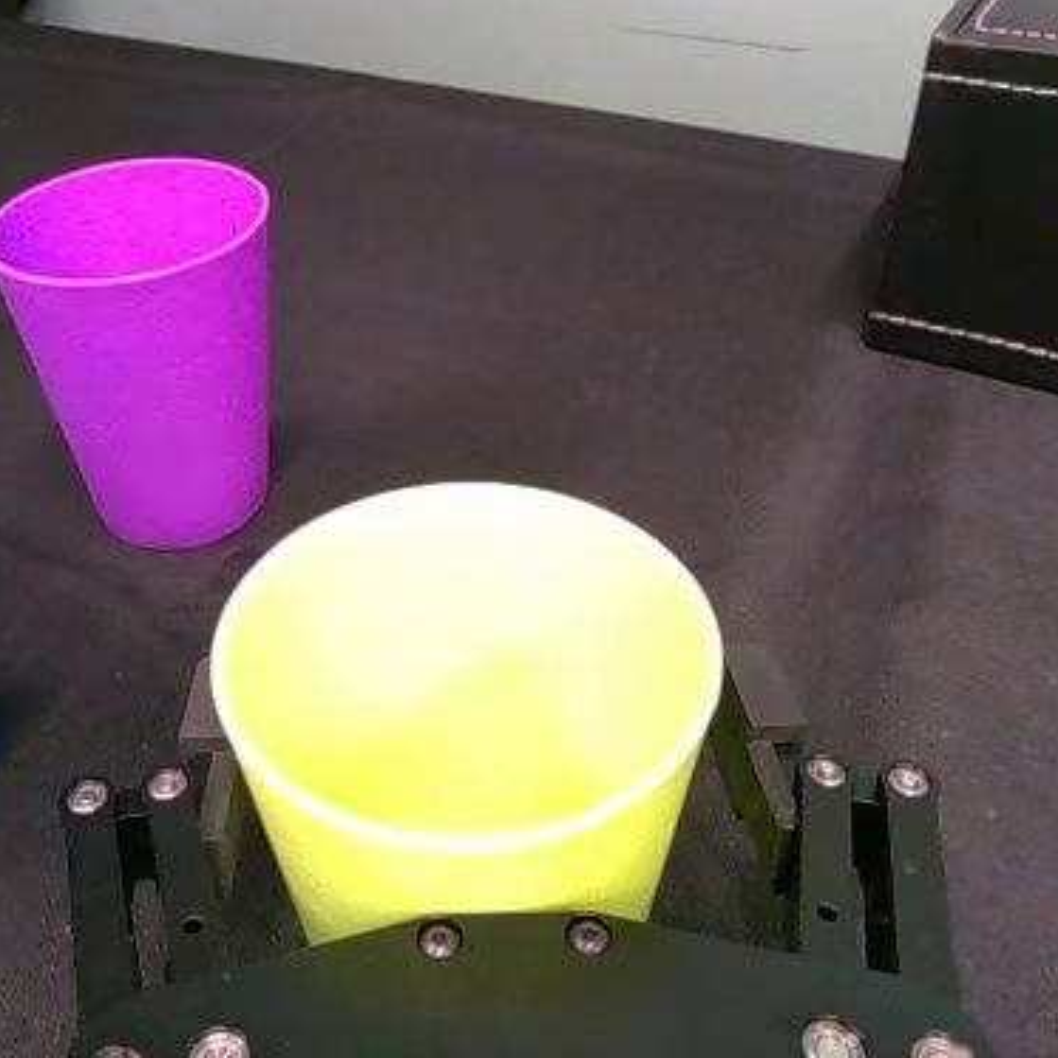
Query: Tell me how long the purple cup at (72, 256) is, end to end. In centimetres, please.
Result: 9.3
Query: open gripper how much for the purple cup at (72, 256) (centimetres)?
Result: 5.2
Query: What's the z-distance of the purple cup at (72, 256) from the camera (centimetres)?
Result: 27.5
